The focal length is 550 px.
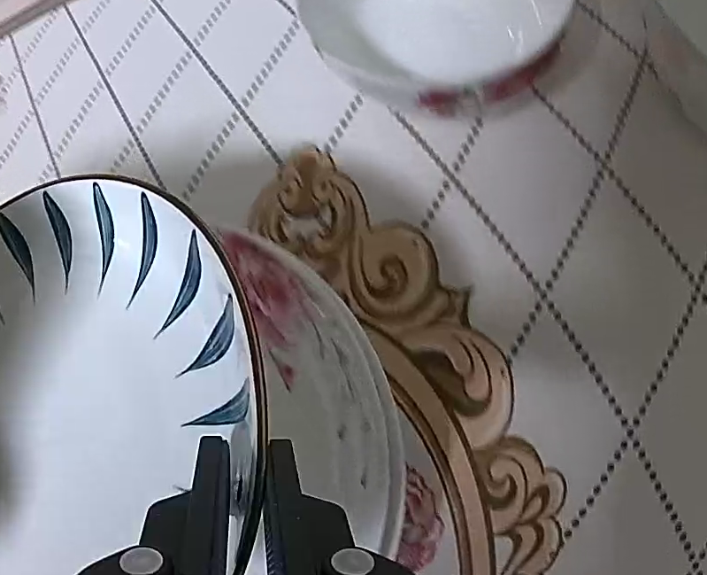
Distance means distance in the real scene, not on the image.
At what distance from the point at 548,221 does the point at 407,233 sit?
59 millimetres

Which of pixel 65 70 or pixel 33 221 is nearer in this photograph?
pixel 33 221

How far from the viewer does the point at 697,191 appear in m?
0.198

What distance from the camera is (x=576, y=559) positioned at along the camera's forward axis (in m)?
0.179

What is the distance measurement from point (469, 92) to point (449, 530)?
0.526 ft

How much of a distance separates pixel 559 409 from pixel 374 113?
15.0cm

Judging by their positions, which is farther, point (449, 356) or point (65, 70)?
point (65, 70)

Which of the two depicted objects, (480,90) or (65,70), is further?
(65,70)

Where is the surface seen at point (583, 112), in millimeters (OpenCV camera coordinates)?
(104, -76, 219)

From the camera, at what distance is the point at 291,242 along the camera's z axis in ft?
0.793

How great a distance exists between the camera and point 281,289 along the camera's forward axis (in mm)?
181

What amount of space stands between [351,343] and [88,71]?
0.886ft

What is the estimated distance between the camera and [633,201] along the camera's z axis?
205mm

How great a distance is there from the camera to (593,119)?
21.8cm

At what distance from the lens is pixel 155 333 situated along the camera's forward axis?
164 mm

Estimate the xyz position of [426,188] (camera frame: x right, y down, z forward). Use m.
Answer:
(0.032, -0.042, 0.231)

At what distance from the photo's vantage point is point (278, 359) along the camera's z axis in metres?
0.169

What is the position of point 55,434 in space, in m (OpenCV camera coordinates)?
(-0.104, 0.053, 0.169)

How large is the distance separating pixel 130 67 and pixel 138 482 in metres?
0.257

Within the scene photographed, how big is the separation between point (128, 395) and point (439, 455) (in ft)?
0.384

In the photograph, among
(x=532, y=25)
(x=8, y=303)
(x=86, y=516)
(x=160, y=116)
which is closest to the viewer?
(x=86, y=516)

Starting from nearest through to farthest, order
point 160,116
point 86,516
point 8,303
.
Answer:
1. point 86,516
2. point 8,303
3. point 160,116

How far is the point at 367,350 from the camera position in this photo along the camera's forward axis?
0.602ft
